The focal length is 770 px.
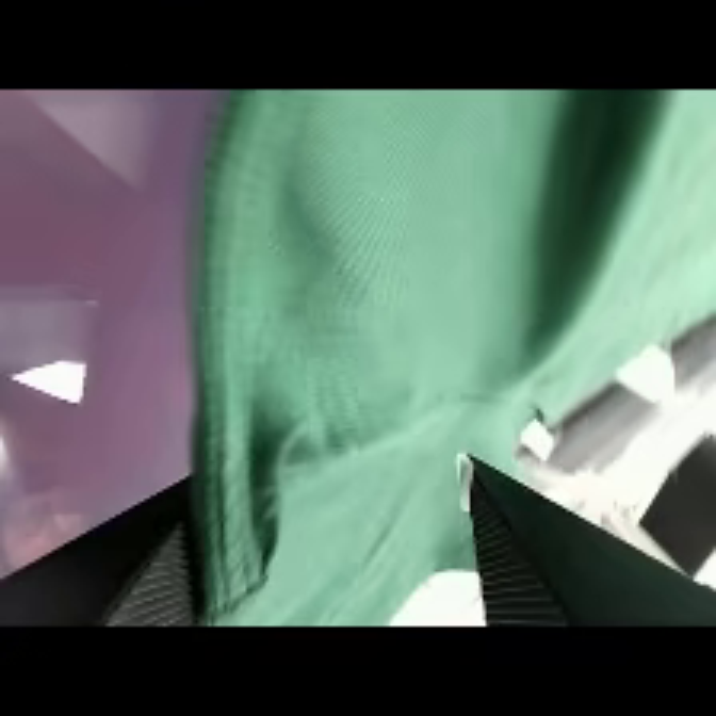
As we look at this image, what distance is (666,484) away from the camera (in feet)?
2.24

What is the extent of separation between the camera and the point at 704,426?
2.166 ft

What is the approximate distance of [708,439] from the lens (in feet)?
2.28

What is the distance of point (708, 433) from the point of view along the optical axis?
684 millimetres
